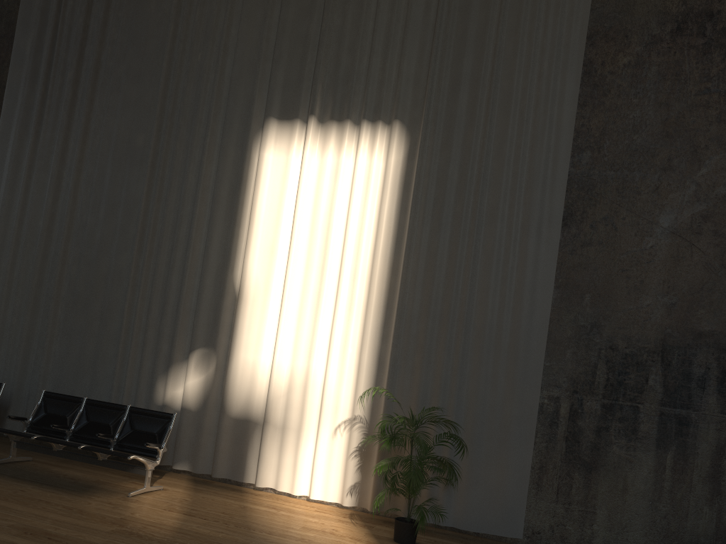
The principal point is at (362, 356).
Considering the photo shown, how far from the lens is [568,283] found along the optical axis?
6.58 m

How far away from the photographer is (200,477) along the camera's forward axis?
7.65 metres

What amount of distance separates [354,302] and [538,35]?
3480 millimetres

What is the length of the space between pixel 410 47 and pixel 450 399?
401cm

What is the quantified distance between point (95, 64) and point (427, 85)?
458 cm

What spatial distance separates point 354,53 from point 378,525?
5361 millimetres

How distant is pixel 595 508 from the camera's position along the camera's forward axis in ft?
20.8

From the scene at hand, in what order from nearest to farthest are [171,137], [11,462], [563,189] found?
[563,189], [11,462], [171,137]

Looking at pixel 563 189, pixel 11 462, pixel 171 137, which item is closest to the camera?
pixel 563 189

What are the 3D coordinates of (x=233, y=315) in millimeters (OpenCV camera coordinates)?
(-1570, -493, 7561)

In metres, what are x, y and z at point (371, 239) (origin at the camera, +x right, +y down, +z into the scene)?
(0.09, -1.33, 7.09)

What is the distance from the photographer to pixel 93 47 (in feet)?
27.2

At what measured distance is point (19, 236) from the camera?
334 inches

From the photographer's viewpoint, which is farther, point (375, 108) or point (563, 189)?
point (375, 108)

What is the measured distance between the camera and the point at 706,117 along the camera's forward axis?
630cm

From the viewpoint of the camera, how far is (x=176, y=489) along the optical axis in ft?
22.4

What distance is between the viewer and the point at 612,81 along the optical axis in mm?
6590

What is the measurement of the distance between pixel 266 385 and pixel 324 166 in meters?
2.66

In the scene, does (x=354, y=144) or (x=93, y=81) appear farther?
(x=93, y=81)

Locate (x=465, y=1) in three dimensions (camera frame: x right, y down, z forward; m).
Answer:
(1.14, -3.96, 6.94)

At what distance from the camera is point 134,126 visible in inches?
319

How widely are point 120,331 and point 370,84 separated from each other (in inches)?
168

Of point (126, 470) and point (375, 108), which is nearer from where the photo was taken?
point (126, 470)
